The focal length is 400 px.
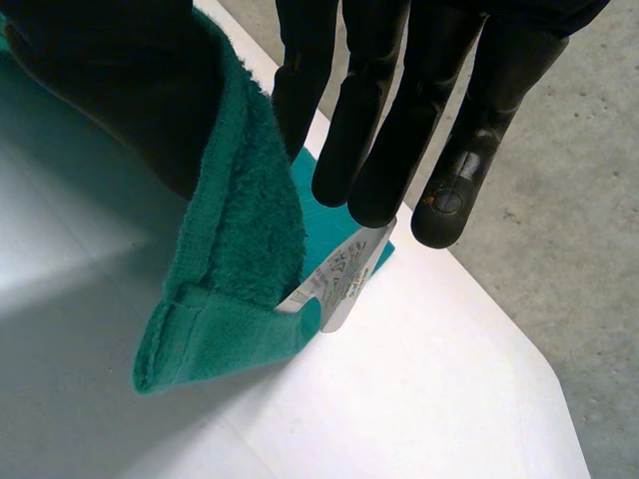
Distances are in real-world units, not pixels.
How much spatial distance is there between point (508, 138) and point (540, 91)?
0.075 metres

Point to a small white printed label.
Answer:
(344, 274)

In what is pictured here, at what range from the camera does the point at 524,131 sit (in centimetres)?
58.1

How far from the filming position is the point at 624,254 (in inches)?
22.58

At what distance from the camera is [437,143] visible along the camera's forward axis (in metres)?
0.628

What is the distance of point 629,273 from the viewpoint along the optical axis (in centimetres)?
57.7

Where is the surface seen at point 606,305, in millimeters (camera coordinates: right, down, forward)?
(447, 107, 599)

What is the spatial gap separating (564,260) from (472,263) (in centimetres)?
13.4

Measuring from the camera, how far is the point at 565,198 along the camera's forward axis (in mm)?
583

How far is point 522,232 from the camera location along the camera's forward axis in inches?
24.29

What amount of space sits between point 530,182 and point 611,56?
0.616ft

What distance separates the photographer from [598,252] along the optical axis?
58.5cm

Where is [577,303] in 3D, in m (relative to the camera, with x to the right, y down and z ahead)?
(0.412, 0.107, 0.614)

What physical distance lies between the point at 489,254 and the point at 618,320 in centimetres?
21.0

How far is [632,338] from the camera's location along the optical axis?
1.960 feet
